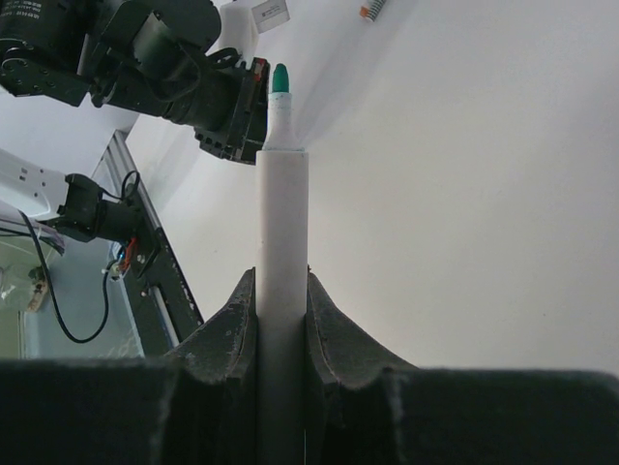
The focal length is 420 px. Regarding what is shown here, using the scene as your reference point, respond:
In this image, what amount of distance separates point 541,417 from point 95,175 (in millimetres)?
1008

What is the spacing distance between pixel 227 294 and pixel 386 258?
0.21 meters

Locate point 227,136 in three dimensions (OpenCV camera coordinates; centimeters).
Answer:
(-7.6, -8.9, 38.3)

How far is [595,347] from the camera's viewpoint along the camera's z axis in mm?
252

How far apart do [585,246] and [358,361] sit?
25.2 cm

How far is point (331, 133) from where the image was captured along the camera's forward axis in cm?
44.3

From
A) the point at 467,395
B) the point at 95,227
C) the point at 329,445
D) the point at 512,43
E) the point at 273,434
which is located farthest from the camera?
the point at 95,227

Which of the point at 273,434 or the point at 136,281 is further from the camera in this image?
the point at 136,281

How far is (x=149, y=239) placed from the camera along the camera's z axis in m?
0.64

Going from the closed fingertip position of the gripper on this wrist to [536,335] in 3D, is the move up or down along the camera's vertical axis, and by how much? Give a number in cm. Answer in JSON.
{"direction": "down", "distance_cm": 4.9}

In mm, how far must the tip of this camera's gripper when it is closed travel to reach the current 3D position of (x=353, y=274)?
235

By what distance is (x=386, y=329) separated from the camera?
343 millimetres

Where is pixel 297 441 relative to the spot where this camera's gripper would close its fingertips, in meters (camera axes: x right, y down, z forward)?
(0.007, 0.031, -0.053)

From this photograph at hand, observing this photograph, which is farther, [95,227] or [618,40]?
[95,227]

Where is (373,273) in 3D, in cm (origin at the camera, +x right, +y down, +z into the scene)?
(5.5, 3.5, 36.4)

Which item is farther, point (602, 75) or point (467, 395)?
point (602, 75)

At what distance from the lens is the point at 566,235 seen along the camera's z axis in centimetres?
27.6

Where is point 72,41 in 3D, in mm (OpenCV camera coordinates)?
(-173, -139, 293)

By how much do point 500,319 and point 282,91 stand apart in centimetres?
25.4

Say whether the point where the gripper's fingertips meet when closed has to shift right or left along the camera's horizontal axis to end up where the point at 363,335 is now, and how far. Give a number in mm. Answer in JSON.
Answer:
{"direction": "right", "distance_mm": 21}

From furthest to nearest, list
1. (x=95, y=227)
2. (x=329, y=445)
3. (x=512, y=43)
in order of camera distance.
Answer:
1. (x=95, y=227)
2. (x=512, y=43)
3. (x=329, y=445)

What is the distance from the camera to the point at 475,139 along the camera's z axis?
0.33m

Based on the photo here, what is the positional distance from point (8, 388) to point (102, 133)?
967mm

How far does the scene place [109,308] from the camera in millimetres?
682

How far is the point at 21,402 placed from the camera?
31 mm

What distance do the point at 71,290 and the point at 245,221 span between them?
54.2 centimetres

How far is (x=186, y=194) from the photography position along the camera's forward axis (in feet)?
2.02
